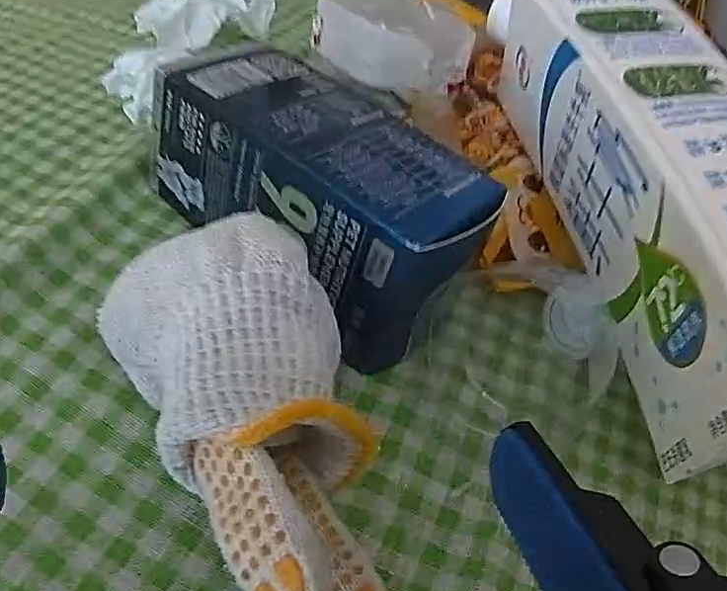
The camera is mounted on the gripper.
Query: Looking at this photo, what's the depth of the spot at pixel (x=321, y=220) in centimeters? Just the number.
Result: 18.6
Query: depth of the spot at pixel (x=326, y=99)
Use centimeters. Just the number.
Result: 21.7
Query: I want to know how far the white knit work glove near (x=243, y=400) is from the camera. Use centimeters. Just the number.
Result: 13.2
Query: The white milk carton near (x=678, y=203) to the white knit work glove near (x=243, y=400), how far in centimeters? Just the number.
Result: 13.3
